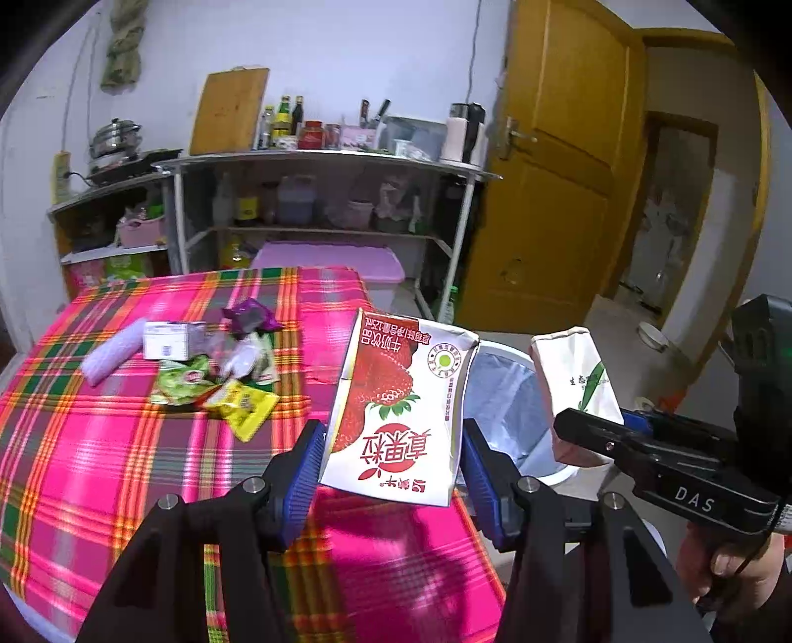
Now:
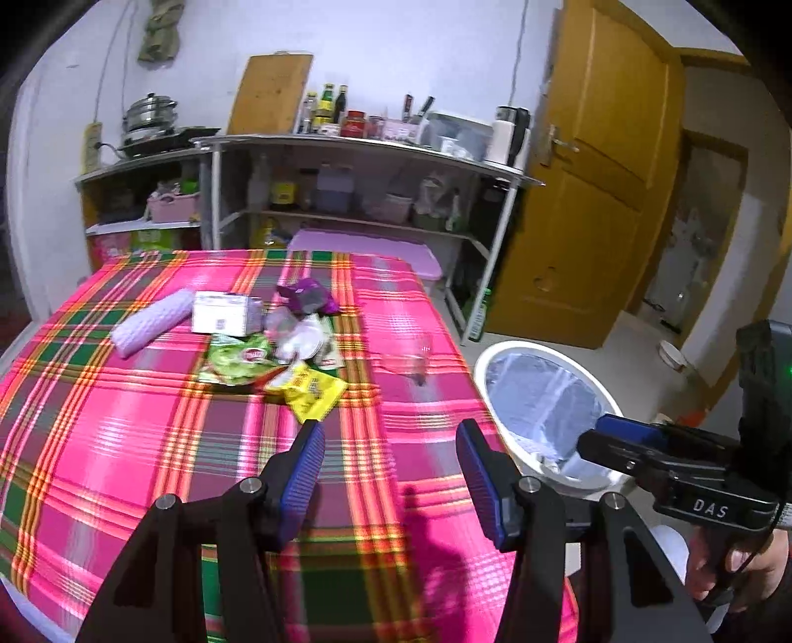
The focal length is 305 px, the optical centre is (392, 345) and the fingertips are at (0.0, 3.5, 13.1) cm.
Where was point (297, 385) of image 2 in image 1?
[230, 401]
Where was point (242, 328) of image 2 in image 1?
[184, 352]
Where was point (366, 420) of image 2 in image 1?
[295, 429]
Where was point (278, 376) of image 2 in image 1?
[214, 394]
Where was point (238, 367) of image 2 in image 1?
[183, 388]
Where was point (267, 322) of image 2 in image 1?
[209, 344]
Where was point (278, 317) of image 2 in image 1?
[217, 339]
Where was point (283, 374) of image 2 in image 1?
[219, 392]
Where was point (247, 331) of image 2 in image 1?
[190, 354]
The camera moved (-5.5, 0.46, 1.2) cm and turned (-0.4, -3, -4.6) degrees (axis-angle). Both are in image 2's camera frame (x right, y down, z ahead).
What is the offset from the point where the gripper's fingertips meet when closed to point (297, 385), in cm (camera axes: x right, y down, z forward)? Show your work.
In image 1: (230, 401)
Lens distortion: too large to triangulate
Depth by eye ≈ 21.8 cm
Right of the camera ≈ -7.1 cm
Down from the camera ≈ 2.9 cm
Offset = (right, down, depth) - fingertips = (-7.1, 2.9, 21.8) - (0.0, 3.5, 13.1) = (-7.1, -0.6, 8.7) cm
Between the fingers? no
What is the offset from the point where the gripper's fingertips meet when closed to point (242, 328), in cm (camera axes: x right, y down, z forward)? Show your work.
In image 1: (184, 352)
Lens distortion: too large to triangulate
Depth by eye ≈ 23.5 cm
Right of the camera ≈ -12.7 cm
Down from the camera ≈ -1.5 cm
Offset = (right, down, depth) - fingertips = (-12.7, -1.5, 23.5) - (0.0, 3.5, 13.1) = (-12.7, -5.0, 10.4) cm
Between the fingers? no
